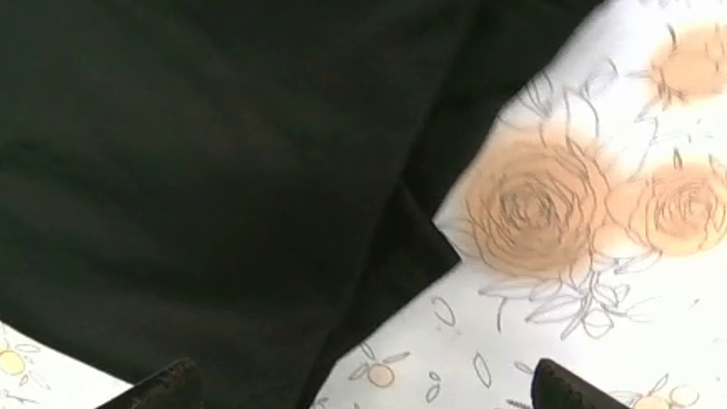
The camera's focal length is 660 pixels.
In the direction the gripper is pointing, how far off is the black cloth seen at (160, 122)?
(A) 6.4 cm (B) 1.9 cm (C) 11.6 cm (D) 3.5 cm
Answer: (A) 6.4 cm
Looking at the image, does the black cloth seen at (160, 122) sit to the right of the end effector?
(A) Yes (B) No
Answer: (B) No
